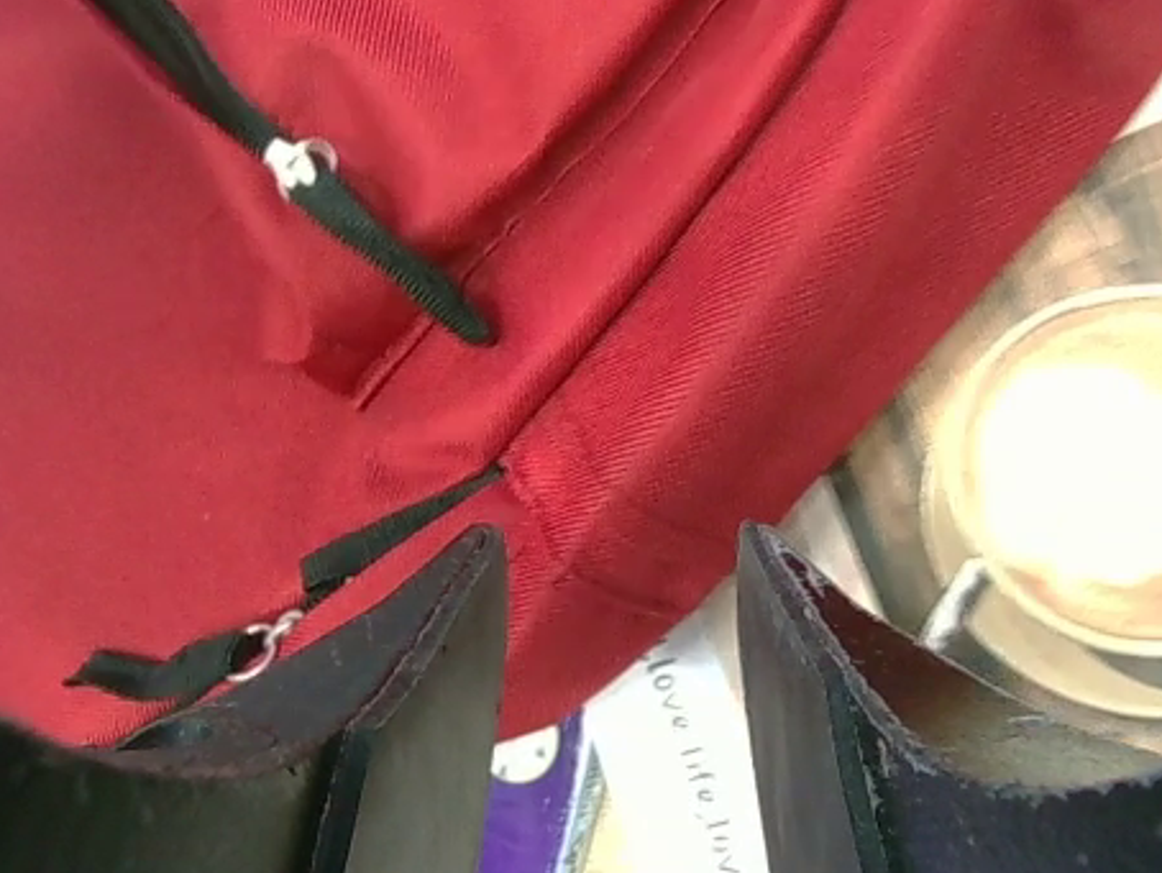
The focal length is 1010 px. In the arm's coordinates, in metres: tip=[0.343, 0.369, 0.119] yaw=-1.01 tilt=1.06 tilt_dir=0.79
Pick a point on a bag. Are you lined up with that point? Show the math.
Bag: pixel (326, 185)
Spot straight below the gripper: (686, 550)
Gap right in the picture ≈ -0.063 m
Gap up in the picture ≈ 0.068 m
Picture right, in the arm's axes = (cos(yaw), sin(yaw)) = (cos(-1.01), sin(-1.01)) = (0.532, -0.847)
Picture up, in the arm's axes = (-sin(yaw), cos(yaw)) = (0.847, 0.532)
Move = gap right × picture right + gap up × picture up = -0.063 × (0.532, -0.847) + 0.068 × (0.847, 0.532) = (0.024, 0.090) m
New position = tip + move = (0.343, 0.369) + (0.024, 0.090) = (0.367, 0.459) m
Length of the move = √(0.024² + 0.090²) = 0.093 m
Lined up (within 0.02 m)? 0.093 ≥ 0.02, so no
